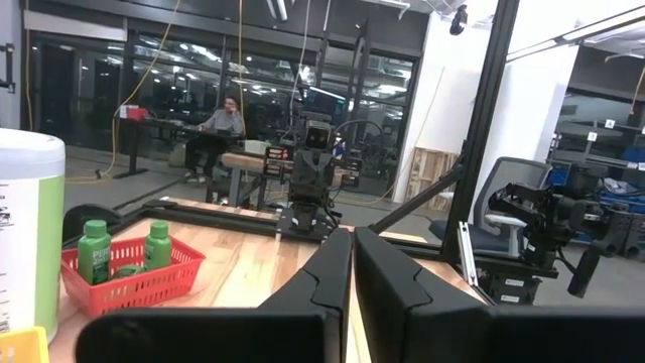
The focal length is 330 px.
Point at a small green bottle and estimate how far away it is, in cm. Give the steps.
Position in the image: (157, 240)
Edges: (145, 245), (170, 246)
Size in pixels = √((170 − 145)² + (246 − 245)²) = 25 px
Actual size ≈ 3.2 cm
Depth = focal length × actual size / size in pixels = 330 × 3.2 / 25 = 42.2 cm
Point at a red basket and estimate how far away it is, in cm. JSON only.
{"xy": [155, 286], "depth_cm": 42.0}
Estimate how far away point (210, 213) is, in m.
0.807
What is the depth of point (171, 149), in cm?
388.9
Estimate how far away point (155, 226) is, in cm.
44.8
